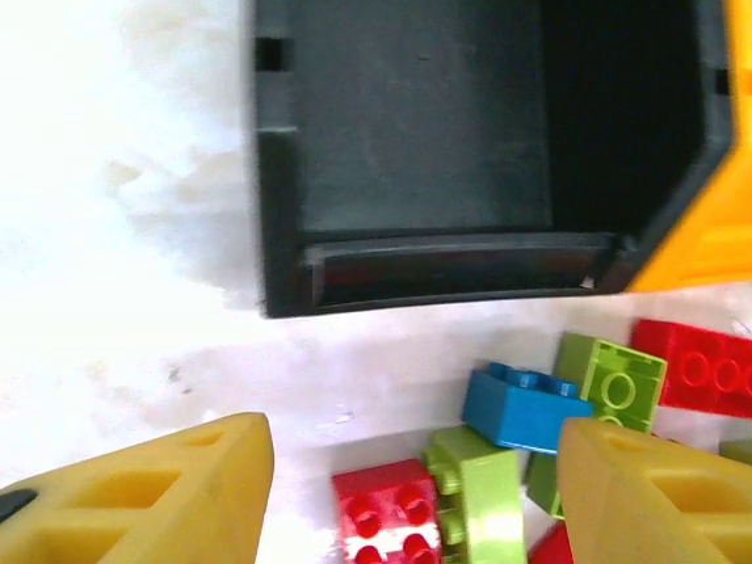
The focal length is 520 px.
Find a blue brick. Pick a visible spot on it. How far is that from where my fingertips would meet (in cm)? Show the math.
Where the fingertips would meet: at (415, 441), depth ≈ 9.4 cm
Blue brick: at (519, 408), depth ≈ 16.4 cm
Forward = object depth - fingertip depth = 16.4 - 9.4 = 7.0 cm
Right of the fingertips ≈ 3.4 cm
Down from the fingertips ≈ 1.5 cm
Straight-line distance = sqrt(forward^2 + right^2 + down^2) = sqrt(7.0^2 + 3.4^2 + 1.5^2) = 7.9 cm
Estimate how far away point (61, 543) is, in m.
0.059
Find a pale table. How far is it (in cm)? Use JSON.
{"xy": [120, 303], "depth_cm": 16.2}
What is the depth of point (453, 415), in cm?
19.2
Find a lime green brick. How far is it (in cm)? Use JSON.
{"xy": [475, 492], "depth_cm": 16.0}
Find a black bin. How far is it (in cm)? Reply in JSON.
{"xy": [278, 197], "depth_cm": 11.3}
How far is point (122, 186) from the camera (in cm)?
16.4
